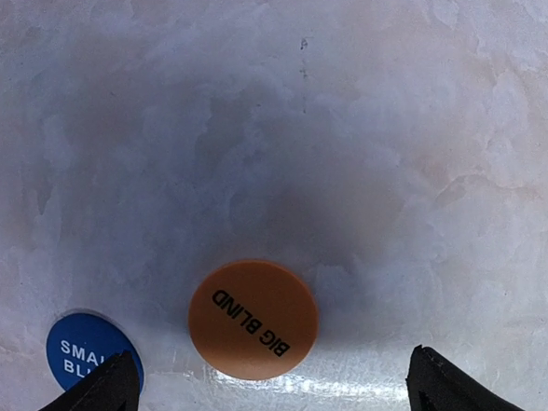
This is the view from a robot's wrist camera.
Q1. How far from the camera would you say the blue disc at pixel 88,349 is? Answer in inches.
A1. ~4.5in

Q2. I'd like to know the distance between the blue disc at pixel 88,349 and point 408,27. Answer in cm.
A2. ~19.2cm

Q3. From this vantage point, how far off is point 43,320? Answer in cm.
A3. ~11.7cm

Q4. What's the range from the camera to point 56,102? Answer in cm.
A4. ~11.5cm

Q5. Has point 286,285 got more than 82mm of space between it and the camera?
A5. yep

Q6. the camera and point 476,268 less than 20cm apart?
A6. yep

